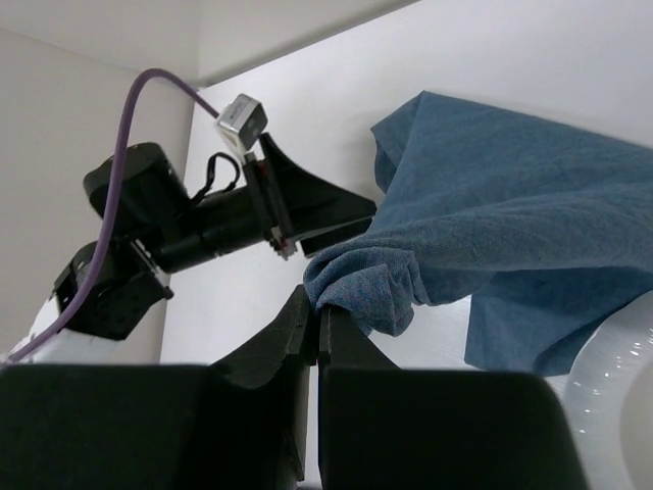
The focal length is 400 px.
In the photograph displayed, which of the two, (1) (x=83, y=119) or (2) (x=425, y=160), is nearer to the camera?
(2) (x=425, y=160)

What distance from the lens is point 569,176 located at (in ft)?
0.97

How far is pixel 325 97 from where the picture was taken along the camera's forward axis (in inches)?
21.56

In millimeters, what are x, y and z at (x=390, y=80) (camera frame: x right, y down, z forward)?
(64, -189, 466)

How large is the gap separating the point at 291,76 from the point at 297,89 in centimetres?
3.2

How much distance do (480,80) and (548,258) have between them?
235 millimetres

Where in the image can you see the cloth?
(490, 204)

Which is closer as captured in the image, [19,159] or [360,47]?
[360,47]

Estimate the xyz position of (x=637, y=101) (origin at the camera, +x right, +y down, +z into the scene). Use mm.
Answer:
(221, -103, 291)

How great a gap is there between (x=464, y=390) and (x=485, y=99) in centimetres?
39.7

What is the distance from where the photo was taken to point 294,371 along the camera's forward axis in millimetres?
75

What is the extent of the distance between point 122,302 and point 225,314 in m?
0.35

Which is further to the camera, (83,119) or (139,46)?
(83,119)

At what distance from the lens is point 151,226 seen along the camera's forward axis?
1.090ft

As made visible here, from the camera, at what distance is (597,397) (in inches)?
10.31

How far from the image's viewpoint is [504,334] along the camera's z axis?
33.1 cm

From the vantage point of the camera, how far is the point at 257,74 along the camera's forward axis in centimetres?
69.0

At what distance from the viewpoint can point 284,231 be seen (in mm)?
338
